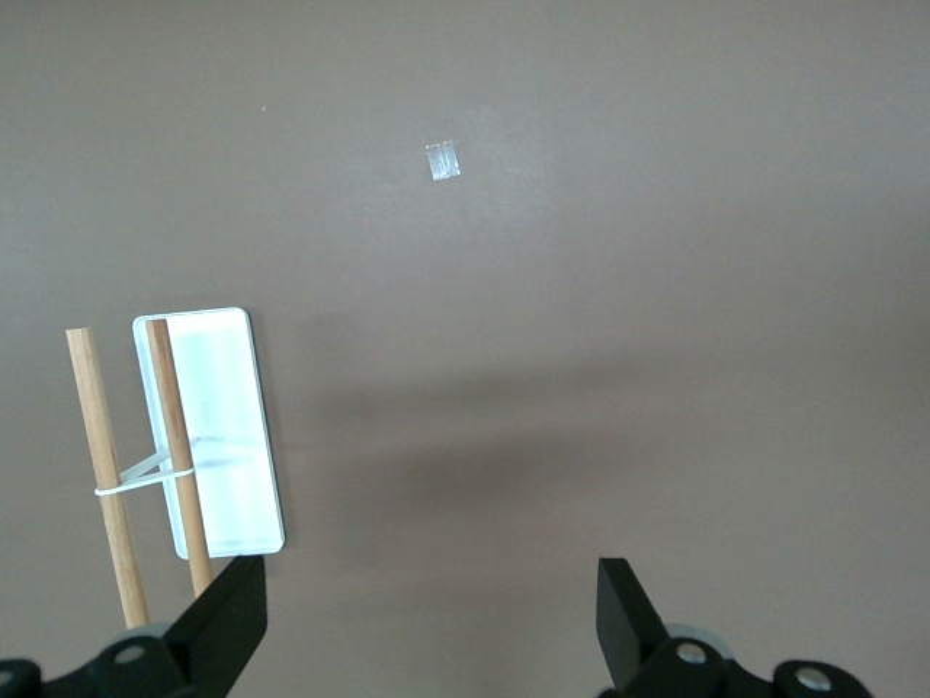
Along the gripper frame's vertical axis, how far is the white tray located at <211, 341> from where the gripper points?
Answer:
up by 44 millimetres
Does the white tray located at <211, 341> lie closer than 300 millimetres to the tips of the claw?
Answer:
no
